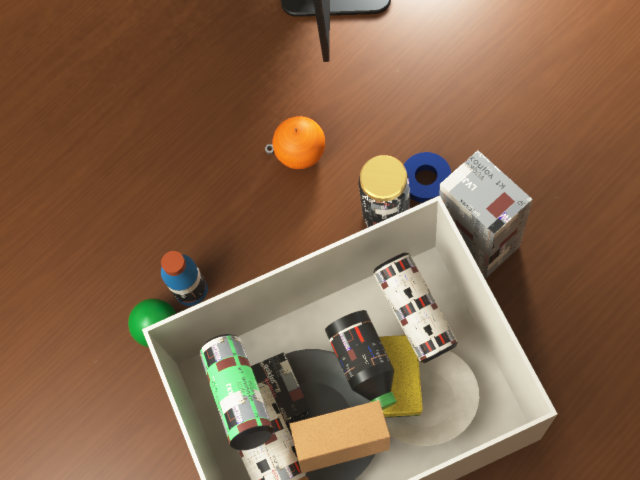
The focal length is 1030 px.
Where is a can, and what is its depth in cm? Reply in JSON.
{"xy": [415, 307], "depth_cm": 127.1}
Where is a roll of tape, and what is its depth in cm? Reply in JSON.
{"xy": [430, 165], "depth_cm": 145.8}
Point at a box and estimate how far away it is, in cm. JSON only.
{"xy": [486, 211], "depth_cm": 126.6}
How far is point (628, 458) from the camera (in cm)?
131.2
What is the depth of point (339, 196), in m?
1.47
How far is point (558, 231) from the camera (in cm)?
142.6
